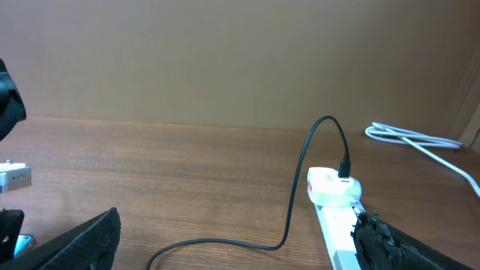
Checking alignment with the phone: does the arm go left or right?
1. left 2. right
1.
Is the phone beyond where the jaws end up after a 6 centimeters advance along their pointing direction?
1. Yes 2. No
1.
